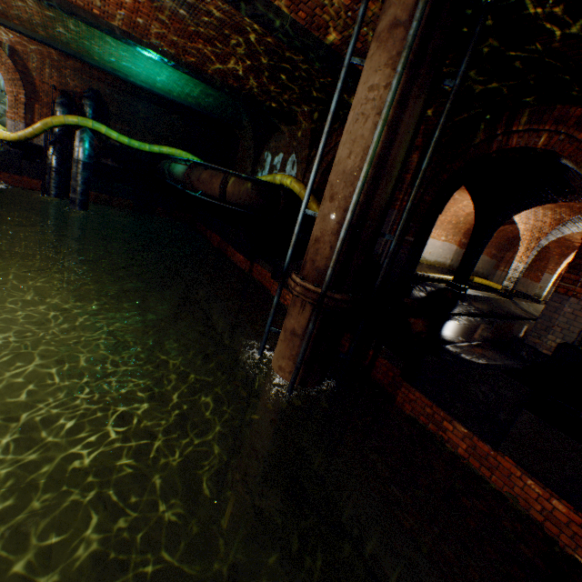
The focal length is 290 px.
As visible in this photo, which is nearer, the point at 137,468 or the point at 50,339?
the point at 137,468

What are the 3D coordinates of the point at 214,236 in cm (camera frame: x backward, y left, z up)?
(-1366, 361, 254)

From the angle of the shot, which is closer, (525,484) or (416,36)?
(416,36)

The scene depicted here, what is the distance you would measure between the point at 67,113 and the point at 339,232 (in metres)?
16.7

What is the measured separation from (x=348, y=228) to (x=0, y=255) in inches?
681

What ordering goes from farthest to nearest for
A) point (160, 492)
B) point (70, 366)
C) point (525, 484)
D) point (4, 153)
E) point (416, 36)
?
1. point (4, 153)
2. point (70, 366)
3. point (160, 492)
4. point (525, 484)
5. point (416, 36)

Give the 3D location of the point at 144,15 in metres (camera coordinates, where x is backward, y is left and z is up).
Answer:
(-6.81, 3.44, 6.46)

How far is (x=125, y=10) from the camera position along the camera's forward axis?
6.77 meters

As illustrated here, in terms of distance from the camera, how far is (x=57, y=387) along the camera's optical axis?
28.2 ft

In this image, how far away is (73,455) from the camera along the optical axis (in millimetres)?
6766

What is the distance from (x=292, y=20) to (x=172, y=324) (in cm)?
1159

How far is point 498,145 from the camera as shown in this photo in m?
6.33

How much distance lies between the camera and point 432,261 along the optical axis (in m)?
18.9

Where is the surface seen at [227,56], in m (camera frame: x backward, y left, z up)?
(-7.77, 1.69, 6.25)

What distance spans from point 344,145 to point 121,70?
1218 cm

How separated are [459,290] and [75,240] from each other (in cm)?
1608

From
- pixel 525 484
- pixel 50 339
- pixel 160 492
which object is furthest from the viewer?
pixel 50 339

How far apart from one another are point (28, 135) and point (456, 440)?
18.3m

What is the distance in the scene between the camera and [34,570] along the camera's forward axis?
4.93 m

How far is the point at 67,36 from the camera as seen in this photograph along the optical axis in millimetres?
9828

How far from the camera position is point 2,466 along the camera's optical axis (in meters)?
6.14

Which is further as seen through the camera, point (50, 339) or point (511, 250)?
point (511, 250)

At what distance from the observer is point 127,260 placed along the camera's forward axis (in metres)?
16.6
